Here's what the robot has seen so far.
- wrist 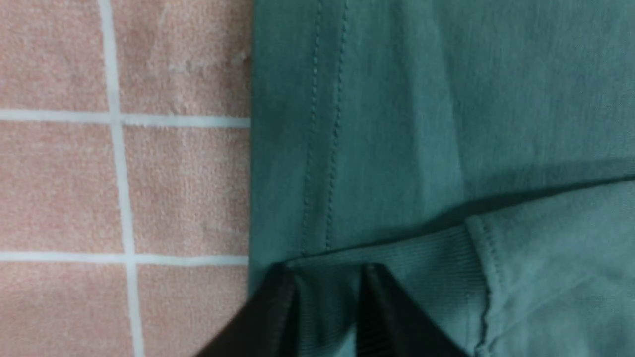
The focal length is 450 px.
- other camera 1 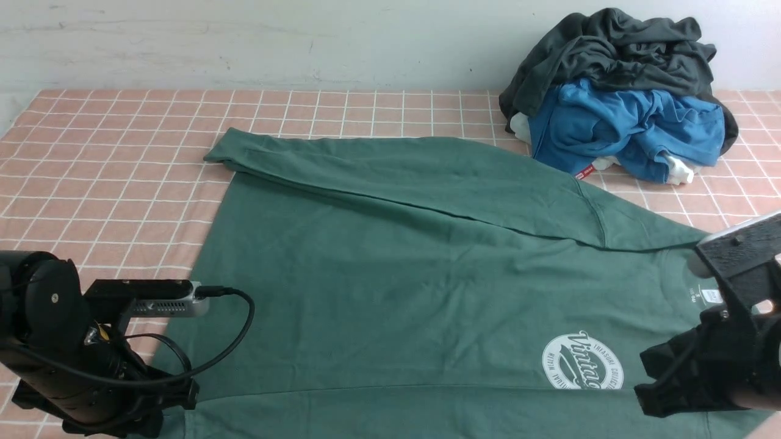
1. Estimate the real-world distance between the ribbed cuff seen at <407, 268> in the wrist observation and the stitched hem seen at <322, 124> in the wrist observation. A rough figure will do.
2 in
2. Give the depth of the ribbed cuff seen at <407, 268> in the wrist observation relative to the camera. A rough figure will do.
5 in
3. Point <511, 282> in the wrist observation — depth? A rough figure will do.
5 in
